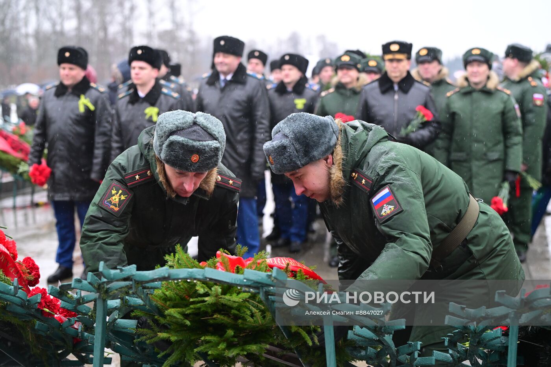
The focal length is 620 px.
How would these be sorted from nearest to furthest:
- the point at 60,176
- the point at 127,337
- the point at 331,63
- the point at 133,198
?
1. the point at 127,337
2. the point at 133,198
3. the point at 60,176
4. the point at 331,63

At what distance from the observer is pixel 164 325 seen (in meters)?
2.29

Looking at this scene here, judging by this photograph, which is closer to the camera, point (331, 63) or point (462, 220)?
point (462, 220)

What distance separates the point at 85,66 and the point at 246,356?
5.03 metres

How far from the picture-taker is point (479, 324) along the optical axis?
2.10 metres

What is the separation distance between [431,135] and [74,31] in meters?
30.0

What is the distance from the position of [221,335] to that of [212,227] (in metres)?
1.36

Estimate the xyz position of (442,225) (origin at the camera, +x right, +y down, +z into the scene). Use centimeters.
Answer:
(74, 19, 276)

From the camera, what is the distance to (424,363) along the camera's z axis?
2.22 metres

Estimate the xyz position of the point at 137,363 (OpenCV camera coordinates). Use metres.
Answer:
(-0.62, 0.81, 2.79)

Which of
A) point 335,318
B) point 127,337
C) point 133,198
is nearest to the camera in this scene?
point 335,318

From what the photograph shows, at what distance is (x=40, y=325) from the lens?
248 cm

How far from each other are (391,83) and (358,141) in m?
3.86

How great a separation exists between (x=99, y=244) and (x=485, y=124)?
181 inches

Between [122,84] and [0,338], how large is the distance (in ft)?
21.9

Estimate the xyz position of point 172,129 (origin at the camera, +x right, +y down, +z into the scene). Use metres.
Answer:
(-0.47, -0.25, 2.85)

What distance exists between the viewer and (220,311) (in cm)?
216

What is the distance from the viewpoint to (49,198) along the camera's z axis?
637 cm

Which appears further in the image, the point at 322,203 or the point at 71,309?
the point at 322,203

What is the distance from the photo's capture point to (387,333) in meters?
2.09

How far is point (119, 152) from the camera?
611 centimetres

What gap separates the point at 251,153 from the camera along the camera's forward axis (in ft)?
21.5

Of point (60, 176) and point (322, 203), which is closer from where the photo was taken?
point (322, 203)
